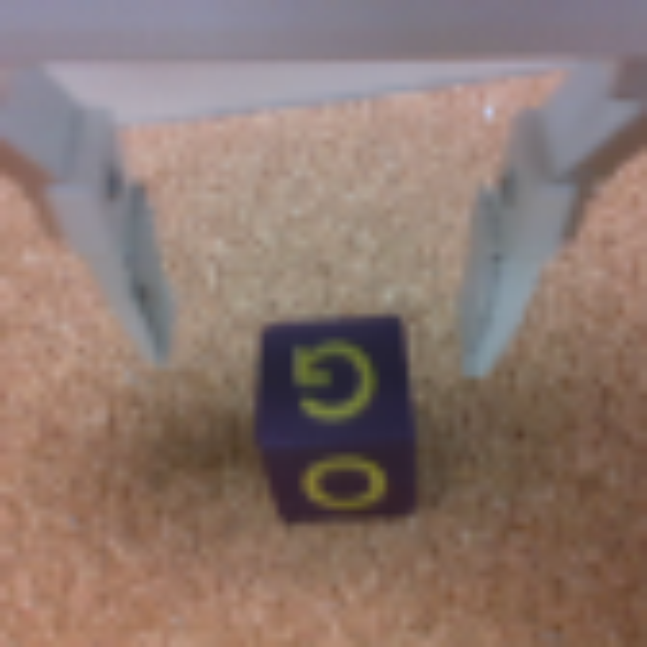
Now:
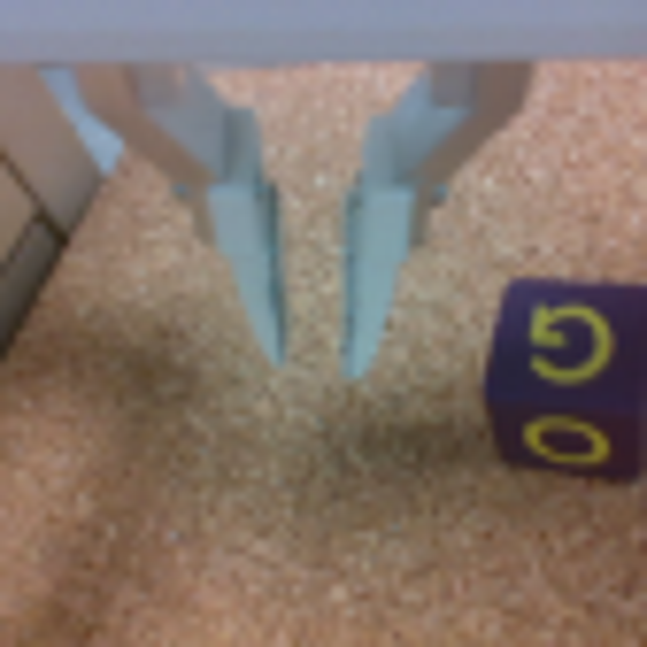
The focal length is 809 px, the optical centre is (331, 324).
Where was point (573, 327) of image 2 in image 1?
[336, 364]
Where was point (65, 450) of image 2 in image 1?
out of view
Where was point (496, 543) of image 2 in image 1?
[288, 609]
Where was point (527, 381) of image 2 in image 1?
[298, 423]
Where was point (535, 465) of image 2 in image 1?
[315, 518]
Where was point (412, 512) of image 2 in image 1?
[192, 597]
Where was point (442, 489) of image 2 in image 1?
[223, 564]
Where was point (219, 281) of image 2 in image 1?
out of view
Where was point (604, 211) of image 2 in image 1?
[339, 263]
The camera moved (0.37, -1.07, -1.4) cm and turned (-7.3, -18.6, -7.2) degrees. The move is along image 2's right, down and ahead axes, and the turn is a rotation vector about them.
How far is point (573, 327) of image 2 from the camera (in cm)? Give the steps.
Same point in image 1: (336, 364)
Lens distortion: small
Corrected for the turn = (336, 364) rotated by (7.3, 18.6, 7.2) degrees = (610, 277)
Shift in y = 277 − 327 = -50 px
Pixels from centre = 277 − 324 = -47 px
Depth = (focal length × move down − pixels from centre × move ahead) ÷ shift = (809 × (-1.07) − (-47) × (-1.4)) ÷ (-50) = (-865.63 − 65.8) ÷ (-50) = -931.43 ÷ (-50) = 18.6 cm
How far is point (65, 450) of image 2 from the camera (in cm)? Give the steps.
Same point in image 1: out of view, so can't triangulate
Estimated depth ≈ 25.3 cm
